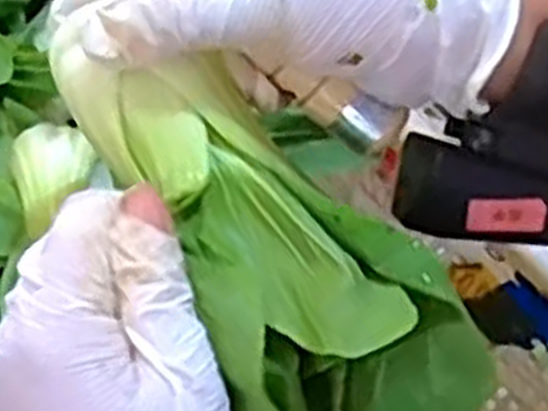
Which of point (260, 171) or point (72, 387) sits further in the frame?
point (260, 171)

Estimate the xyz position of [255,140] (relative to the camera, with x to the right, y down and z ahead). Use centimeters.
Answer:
(-0.6, -2.0, 30.8)

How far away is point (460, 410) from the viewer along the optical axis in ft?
1.008

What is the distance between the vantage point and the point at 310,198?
0.304 m

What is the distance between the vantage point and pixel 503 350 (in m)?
0.636

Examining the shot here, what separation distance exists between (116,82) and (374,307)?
0.100 metres

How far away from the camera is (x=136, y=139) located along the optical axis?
0.302 m

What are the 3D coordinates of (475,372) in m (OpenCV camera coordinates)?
(0.058, 0.048, 0.304)

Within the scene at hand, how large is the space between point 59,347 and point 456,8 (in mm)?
142

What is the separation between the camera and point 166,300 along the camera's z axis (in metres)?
0.277

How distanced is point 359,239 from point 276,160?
0.034 meters

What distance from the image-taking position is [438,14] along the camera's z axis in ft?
0.926

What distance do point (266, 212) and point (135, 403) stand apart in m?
0.070

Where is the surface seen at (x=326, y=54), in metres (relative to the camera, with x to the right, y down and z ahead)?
(0.015, -0.044, 0.290)

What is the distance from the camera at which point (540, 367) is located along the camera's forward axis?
1.994ft

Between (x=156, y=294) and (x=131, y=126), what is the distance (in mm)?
55

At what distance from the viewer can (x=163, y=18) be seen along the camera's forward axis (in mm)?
282

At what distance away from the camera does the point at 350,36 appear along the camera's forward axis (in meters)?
0.288

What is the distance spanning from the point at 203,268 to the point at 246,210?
0.023 m
